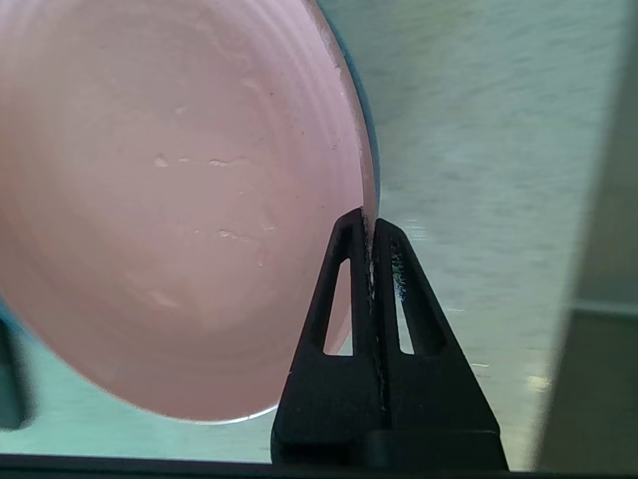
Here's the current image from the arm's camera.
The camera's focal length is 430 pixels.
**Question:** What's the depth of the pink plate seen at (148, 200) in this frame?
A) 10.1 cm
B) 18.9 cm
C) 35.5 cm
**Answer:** B) 18.9 cm

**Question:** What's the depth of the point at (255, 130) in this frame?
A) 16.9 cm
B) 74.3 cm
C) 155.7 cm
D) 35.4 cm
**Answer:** A) 16.9 cm

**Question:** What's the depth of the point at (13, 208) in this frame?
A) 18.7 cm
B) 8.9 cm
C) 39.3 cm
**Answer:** A) 18.7 cm

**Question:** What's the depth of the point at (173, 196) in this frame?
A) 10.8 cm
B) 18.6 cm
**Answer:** B) 18.6 cm

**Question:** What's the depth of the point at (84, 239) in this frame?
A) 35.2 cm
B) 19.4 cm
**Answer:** B) 19.4 cm

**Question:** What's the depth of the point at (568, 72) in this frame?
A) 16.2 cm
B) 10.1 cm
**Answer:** A) 16.2 cm

